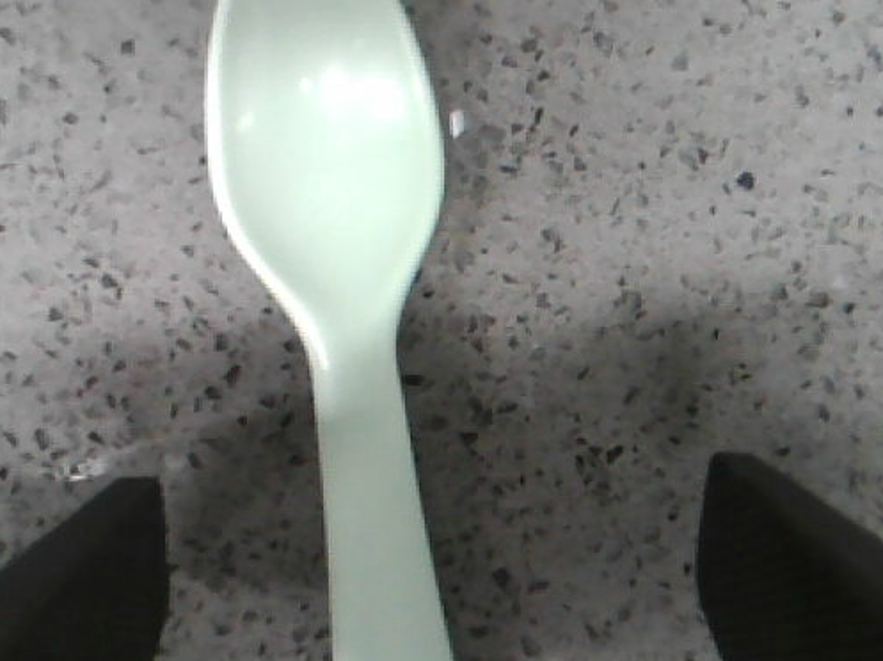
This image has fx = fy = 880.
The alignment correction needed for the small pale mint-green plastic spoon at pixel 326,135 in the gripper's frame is 1 cm left and 5 cm up.
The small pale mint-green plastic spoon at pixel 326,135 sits 6 cm from the gripper's fingertips.
